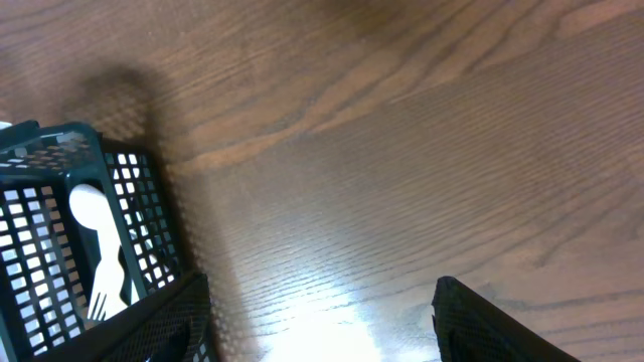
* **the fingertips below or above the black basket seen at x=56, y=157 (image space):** below
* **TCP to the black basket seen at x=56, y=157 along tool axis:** 7.3 inches
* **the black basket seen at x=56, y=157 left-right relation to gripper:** left
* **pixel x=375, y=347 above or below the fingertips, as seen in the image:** below
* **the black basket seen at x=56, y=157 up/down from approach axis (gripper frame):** 1.0 inches down
